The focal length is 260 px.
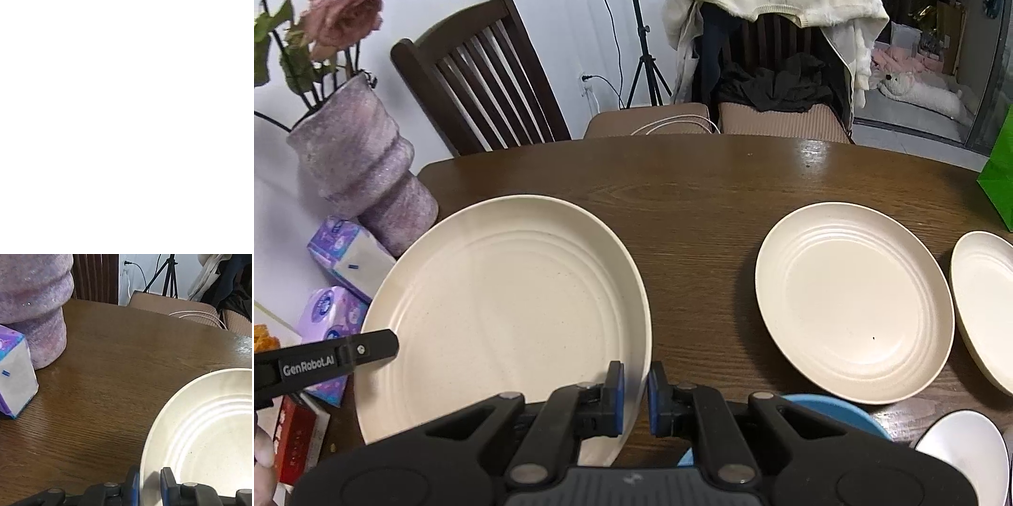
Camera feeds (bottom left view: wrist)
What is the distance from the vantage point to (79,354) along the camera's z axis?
1.381ft

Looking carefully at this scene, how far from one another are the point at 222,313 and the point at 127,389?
3.025 feet

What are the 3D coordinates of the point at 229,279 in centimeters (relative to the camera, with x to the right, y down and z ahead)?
(45.5, -47.1, 105.4)

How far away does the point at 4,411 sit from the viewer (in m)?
0.309

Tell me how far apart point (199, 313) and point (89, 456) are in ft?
3.021

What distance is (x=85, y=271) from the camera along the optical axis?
2.435 feet

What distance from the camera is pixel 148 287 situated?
163.2 centimetres

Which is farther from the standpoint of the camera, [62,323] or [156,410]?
[62,323]

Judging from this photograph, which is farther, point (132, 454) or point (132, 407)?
point (132, 407)

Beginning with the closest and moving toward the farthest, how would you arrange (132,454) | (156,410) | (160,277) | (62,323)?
(132,454) → (156,410) → (62,323) → (160,277)

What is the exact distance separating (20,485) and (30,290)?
22.9 cm

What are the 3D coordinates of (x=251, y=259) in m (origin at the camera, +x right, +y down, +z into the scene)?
(0.543, -0.561, 0.977)

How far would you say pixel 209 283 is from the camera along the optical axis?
111.4 cm

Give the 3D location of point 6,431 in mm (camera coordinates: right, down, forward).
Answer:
(-160, 65, 315)

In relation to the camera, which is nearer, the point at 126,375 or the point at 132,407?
the point at 132,407

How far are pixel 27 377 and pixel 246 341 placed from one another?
0.416 meters

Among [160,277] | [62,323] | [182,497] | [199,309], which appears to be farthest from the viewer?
[160,277]

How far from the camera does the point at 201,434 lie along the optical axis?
0.191 m

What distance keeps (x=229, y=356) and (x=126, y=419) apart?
0.238 meters

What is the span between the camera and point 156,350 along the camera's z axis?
0.440 m

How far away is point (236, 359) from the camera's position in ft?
1.463

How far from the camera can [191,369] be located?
41.5 centimetres

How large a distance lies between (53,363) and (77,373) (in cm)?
4.6
